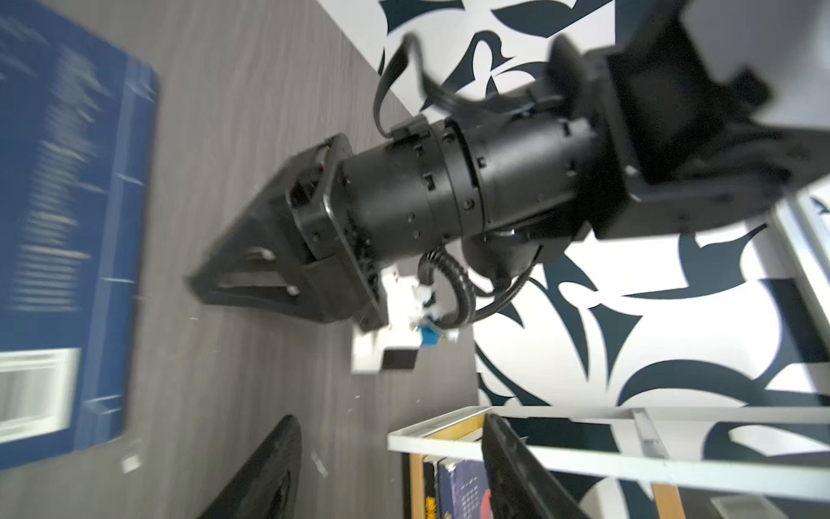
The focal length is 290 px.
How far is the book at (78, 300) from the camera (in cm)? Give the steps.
True span ≈ 18.4 cm
Edge pixels: (78, 27), (78, 449)
Span in the image = 449 − 27 = 422 px
Distance = focal length × true span ÷ span in the image = 290 × 18.4 ÷ 422 = 12.6 cm
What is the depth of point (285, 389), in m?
0.20
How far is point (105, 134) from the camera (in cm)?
14.5
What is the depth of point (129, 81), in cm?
15.8
